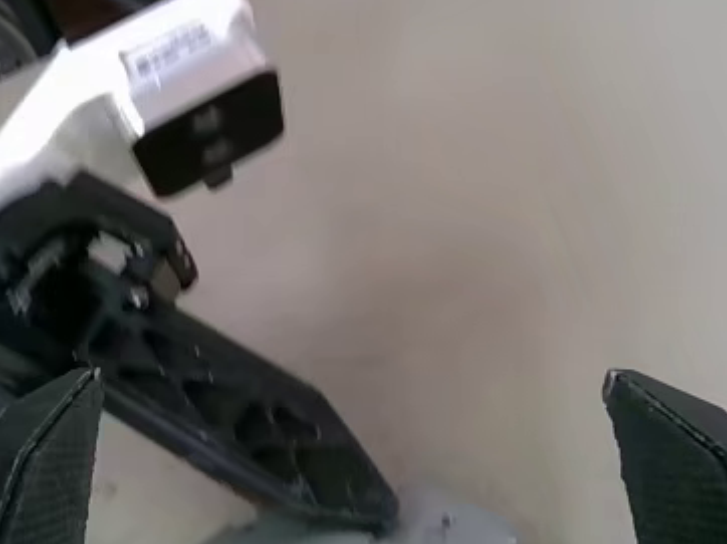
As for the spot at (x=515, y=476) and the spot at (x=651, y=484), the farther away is the spot at (x=515, y=476).
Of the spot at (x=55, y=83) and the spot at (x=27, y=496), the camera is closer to the spot at (x=27, y=496).
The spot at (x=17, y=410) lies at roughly 3.4 in from the camera.
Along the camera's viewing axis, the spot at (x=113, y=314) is 6.4 in out.
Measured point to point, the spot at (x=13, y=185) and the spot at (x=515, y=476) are 5.7 in apart.
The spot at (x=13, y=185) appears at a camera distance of 6.4 in.
